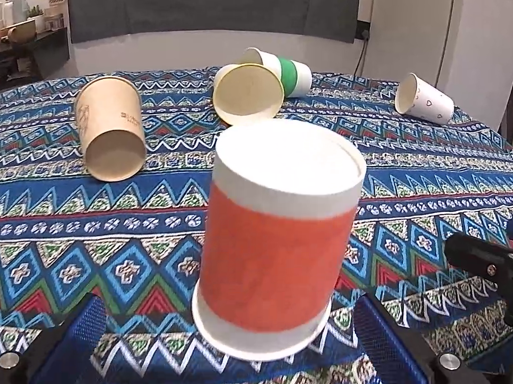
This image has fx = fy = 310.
toward the fridge at 447,22, the camera-relative depth direction for the orange-banded white paper cup at 285,189: farther
The horizontal direction the fridge at 447,22 must move in the image to reach the orange-banded white paper cup at 285,189 is left.
Vertical direction of the fridge at 447,22 from the orange-banded white paper cup at 285,189 in the frame: up
